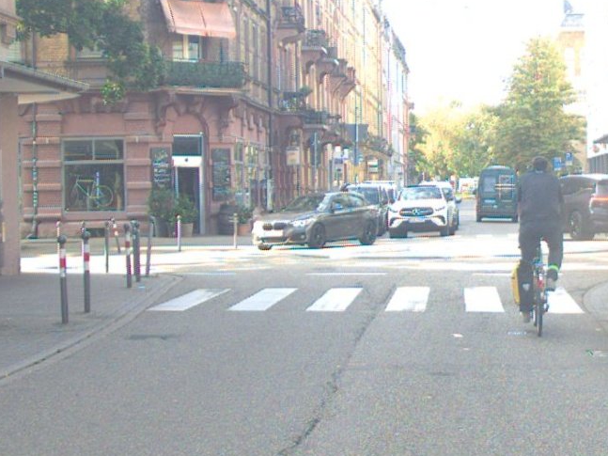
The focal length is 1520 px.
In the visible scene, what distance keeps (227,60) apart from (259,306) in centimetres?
3150

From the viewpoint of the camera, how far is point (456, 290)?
21.9 meters

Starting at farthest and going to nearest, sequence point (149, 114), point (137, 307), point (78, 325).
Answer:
1. point (149, 114)
2. point (137, 307)
3. point (78, 325)

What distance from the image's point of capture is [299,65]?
2853 inches

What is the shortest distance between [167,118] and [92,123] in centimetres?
234

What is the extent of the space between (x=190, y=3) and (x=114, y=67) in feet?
16.6

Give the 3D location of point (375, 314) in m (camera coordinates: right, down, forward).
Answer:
(0.86, 1.00, 18.38)

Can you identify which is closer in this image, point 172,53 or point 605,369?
point 605,369

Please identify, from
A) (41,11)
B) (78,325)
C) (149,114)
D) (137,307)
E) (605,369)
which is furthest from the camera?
(149,114)

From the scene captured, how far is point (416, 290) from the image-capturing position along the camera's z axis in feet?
72.2

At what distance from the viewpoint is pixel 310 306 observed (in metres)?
19.7

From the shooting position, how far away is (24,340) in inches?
623

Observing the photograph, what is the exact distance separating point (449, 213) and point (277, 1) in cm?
1703

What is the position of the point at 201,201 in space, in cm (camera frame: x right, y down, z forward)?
(-331, -84, 5047)

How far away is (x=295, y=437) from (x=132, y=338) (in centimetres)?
667

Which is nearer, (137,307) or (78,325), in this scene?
(78,325)

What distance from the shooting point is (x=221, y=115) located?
50249mm

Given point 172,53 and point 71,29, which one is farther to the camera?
point 172,53

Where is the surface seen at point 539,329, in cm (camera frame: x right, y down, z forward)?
(258, 106, 1648)

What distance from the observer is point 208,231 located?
5025 cm

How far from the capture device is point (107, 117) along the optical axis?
48.8 meters

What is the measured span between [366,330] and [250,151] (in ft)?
129

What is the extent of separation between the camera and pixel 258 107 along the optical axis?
187 ft
